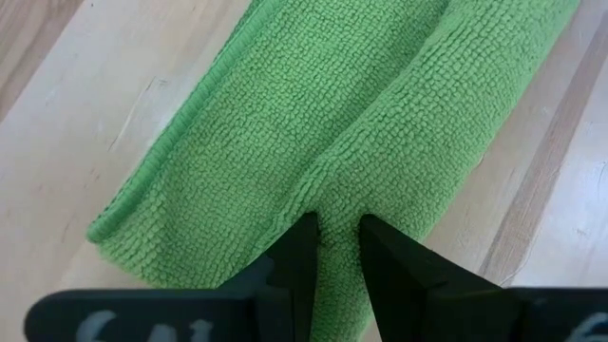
**Question:** So how far away from us is the green towel at <334, 205> in this picture, in cm? Leave out the unit.
**Answer:** 9.7

**Question:** I'm checking: the surface at <358, 142> further than 21 centimeters from the camera?
**Answer:** No

**Question:** What is the distance between the camera and the surface at <358, 180>, in cm? Leave out the unit.
**Answer:** 9.6

**Question:** In this picture, how far from the camera is the surface at <275, 24>, in cm? Leave out the unit.
**Answer:** 10.0

**Question:** Report the depth value at the surface at <110, 274>. Measure in cm. Leave out the unit.
**Answer:** 9.9

**Question:** From this vantage point, how far off is the surface at <15, 155>, in cm? Leave out the unit.
**Answer:** 9.5

**Question:** Give me the range from the camera to the surface at <503, 144>. Measure in cm. Leave out the unit.
**Answer:** 10.9

